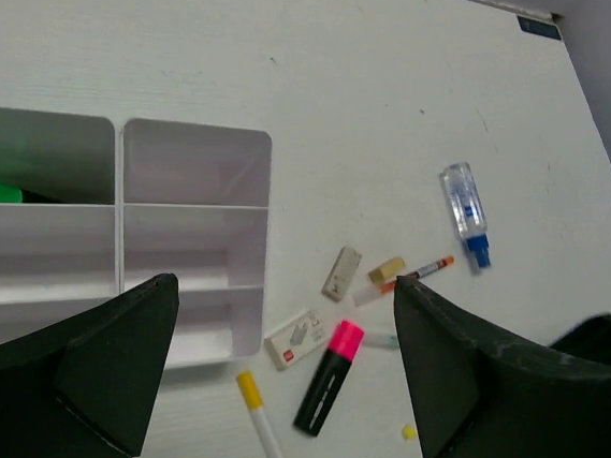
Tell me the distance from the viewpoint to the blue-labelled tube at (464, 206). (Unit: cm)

about 49.9 cm

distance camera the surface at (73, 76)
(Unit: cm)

about 37.8 cm

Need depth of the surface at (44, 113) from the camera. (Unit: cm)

about 22.9 cm

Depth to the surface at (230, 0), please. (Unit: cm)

about 47.8 cm

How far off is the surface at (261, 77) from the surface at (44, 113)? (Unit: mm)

about 273 mm

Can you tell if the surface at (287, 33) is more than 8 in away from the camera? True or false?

true

